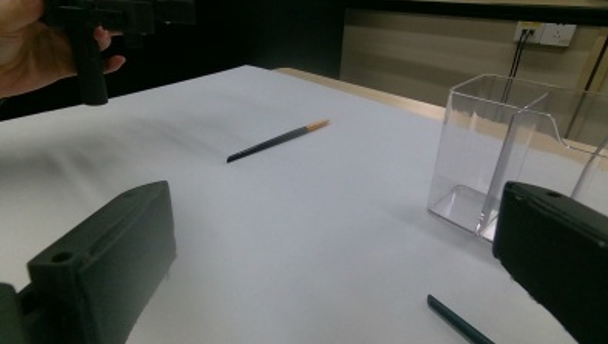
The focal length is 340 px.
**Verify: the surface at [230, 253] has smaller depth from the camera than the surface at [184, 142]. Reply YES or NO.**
YES

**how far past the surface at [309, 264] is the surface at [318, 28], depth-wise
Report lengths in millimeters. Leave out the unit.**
1014

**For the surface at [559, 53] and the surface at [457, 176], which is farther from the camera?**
surface at [559, 53]

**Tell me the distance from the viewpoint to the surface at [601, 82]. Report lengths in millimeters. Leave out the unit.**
1142

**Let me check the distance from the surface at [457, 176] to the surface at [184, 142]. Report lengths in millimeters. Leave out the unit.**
295

